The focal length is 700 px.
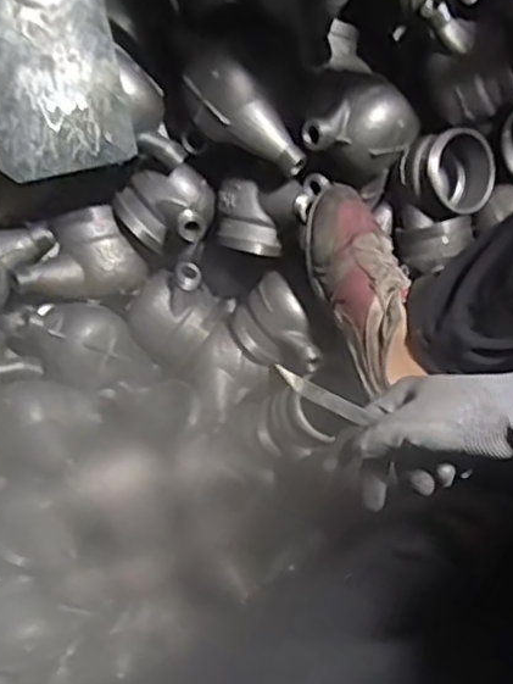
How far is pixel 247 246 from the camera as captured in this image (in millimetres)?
714

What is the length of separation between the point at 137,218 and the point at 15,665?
0.452 m

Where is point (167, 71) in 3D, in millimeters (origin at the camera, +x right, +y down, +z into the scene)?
(-71, -229, 681)

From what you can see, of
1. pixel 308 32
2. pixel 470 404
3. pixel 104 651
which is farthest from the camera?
pixel 104 651

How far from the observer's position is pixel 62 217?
73.6 cm

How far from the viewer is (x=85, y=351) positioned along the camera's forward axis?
710 mm

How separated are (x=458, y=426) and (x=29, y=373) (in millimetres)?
471

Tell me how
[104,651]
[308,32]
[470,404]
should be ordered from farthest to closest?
[104,651] > [308,32] > [470,404]

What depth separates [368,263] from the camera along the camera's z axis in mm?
632

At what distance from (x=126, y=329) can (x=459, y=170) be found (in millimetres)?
374

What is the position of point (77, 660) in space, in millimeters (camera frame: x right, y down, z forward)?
(-178, 319, 694)

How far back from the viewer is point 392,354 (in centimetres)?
60.7

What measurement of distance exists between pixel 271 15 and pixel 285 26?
1.6 centimetres

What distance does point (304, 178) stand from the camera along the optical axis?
2.339ft

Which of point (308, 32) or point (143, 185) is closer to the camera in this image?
point (308, 32)

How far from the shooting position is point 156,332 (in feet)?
2.454

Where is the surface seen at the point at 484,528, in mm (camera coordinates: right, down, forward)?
(203, 165, 590)

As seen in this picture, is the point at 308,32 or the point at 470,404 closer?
the point at 470,404

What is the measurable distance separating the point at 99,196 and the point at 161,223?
81mm

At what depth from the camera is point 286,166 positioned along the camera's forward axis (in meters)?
0.657

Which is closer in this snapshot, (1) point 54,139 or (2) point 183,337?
(1) point 54,139

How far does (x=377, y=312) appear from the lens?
61.6 centimetres

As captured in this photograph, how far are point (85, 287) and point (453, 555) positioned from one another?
0.435 meters
